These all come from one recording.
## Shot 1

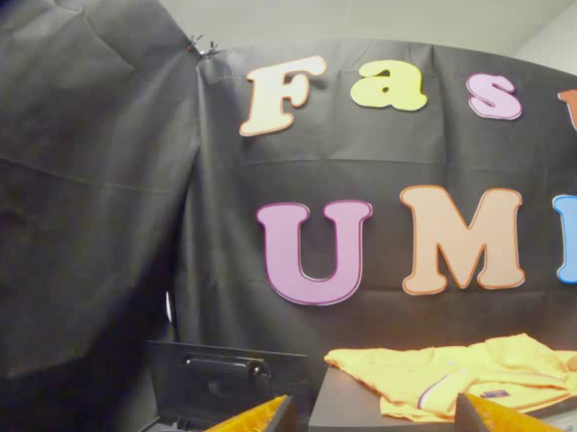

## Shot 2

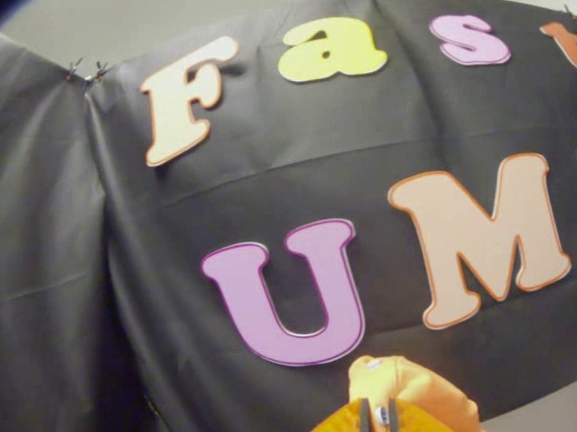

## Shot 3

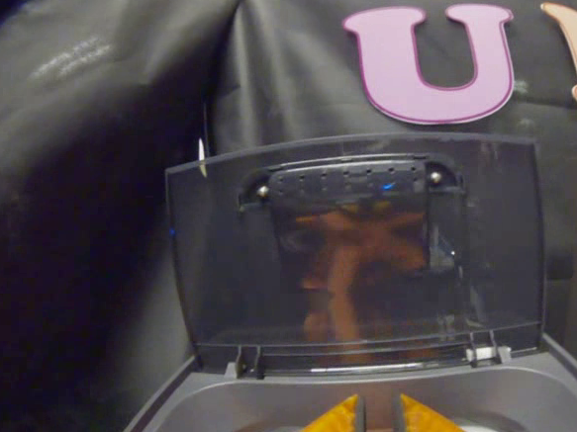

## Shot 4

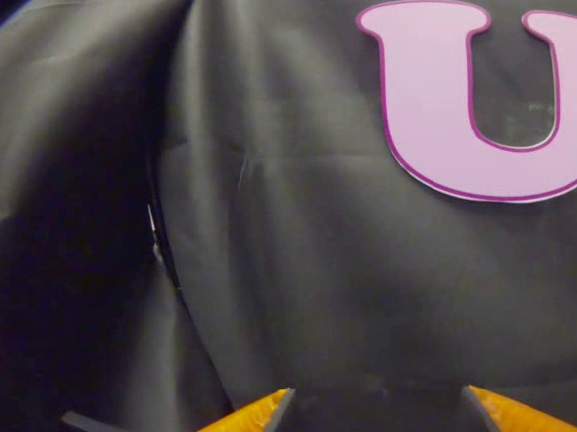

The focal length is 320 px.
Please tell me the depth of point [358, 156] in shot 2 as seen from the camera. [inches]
21.5
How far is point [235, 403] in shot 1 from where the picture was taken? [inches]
20.2
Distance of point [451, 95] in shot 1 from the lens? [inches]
33.0
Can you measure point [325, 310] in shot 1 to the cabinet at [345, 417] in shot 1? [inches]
20.5
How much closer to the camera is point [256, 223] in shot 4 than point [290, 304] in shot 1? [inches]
18.0
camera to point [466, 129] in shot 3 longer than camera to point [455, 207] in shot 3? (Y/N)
Y
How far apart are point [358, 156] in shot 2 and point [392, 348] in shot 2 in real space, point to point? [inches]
15.3
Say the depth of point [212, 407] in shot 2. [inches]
22.0
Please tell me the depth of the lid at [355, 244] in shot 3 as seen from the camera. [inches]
10.1
